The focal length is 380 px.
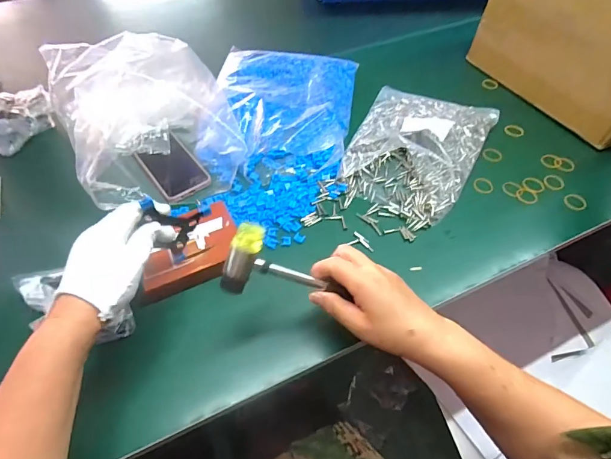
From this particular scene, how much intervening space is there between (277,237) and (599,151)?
1.993 feet

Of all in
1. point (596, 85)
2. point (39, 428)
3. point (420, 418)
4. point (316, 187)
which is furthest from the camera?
point (420, 418)

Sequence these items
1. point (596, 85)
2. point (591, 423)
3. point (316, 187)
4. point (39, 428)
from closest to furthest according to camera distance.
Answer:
point (39, 428) → point (591, 423) → point (316, 187) → point (596, 85)

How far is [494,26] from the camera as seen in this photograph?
799 millimetres

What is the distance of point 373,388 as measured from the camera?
1160mm

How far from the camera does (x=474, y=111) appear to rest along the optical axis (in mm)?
712

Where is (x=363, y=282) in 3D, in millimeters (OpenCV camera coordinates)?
(58, 54, 384)

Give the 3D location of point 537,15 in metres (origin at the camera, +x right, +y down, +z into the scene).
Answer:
(0.430, -0.397, 0.721)

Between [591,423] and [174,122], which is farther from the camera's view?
[174,122]

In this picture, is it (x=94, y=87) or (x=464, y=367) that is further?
(x=94, y=87)

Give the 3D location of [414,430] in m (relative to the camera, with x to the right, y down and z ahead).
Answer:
(0.318, 0.592, 1.131)

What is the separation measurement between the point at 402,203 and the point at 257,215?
0.746 feet

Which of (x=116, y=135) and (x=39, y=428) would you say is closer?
(x=39, y=428)

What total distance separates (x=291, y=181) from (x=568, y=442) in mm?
459

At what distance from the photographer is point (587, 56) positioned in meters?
0.675

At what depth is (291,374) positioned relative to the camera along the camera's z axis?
17.18 inches

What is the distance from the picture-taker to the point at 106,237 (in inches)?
14.87

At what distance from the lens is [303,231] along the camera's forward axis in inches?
22.12

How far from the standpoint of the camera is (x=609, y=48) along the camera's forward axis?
642mm

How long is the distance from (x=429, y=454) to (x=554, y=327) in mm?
501

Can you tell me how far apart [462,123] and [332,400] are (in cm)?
85.1

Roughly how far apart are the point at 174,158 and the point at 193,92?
0.148 m

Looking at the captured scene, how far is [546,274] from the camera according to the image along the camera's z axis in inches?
40.07
